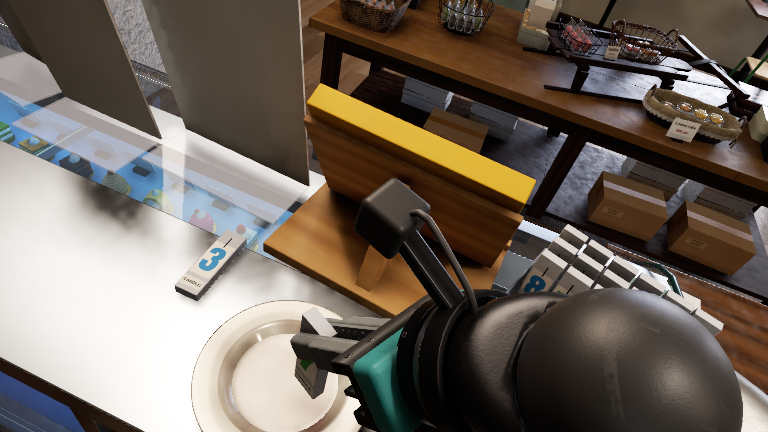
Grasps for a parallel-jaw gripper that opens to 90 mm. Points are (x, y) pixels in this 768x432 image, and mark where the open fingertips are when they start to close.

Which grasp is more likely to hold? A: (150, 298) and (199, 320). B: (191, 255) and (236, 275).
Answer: B

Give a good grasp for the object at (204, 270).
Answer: [[194, 257], [232, 274]]

